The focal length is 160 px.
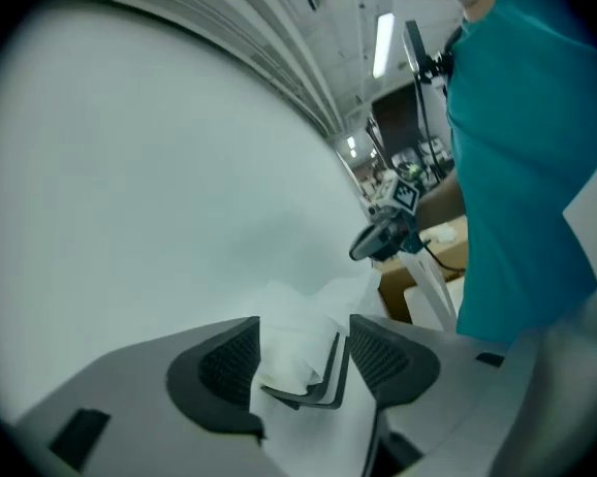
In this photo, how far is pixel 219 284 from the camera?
0.667 ft

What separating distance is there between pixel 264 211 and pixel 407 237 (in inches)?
12.65

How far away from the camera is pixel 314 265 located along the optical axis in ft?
1.41

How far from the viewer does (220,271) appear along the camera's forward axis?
0.21m

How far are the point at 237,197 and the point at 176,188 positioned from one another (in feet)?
0.40

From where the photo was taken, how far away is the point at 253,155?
0.44 m

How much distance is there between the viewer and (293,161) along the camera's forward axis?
72.2 cm

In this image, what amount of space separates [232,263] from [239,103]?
2.327 ft

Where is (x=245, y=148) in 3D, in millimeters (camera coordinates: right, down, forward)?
(-163, -273, 424)

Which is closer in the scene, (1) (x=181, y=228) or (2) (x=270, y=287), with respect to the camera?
(1) (x=181, y=228)

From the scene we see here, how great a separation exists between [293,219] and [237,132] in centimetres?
33.3

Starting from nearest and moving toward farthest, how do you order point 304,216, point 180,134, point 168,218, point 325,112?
1. point 168,218
2. point 180,134
3. point 304,216
4. point 325,112

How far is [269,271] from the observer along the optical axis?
0.953ft

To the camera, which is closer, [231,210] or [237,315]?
[237,315]

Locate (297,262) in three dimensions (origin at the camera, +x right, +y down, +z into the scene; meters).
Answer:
(-0.002, 0.059, 0.377)

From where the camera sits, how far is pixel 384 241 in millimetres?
279

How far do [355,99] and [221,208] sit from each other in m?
3.73

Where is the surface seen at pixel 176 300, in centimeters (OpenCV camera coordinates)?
(-14.4, 7.2, 15.0)

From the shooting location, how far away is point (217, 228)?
242 millimetres

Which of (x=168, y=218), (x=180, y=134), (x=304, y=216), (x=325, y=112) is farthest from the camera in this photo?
(x=325, y=112)

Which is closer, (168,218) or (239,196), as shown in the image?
(168,218)

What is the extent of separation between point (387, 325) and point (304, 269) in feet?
1.05

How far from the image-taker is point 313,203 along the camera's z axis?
657mm
